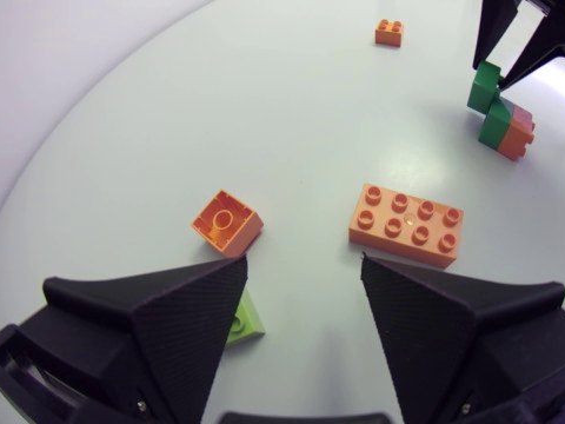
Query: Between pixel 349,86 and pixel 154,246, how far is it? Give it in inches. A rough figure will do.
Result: 9 in
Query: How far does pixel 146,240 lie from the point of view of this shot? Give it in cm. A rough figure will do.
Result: 19 cm
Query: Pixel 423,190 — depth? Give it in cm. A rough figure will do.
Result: 16 cm
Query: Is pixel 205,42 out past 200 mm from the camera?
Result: yes
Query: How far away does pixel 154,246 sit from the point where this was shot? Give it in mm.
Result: 188 mm
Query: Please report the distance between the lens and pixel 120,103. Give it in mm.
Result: 321 mm
